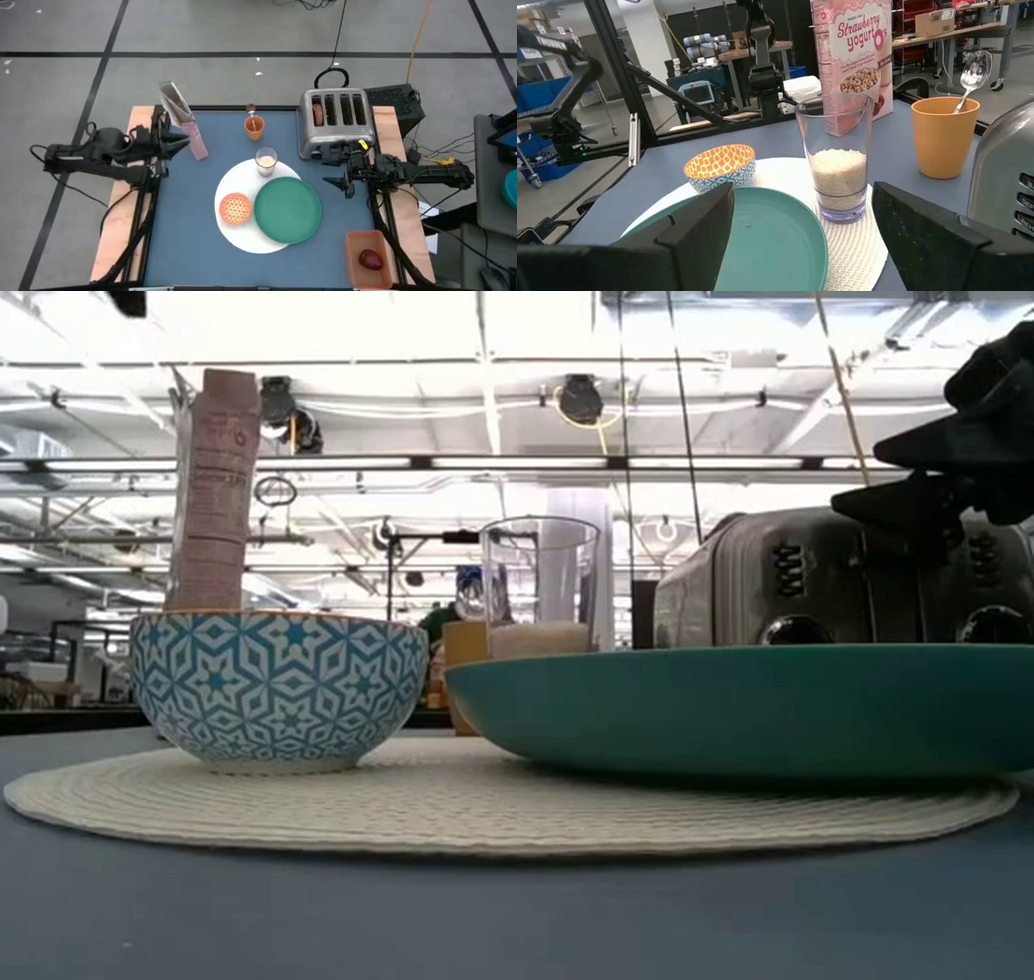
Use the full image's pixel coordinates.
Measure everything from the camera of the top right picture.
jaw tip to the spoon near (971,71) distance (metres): 0.371
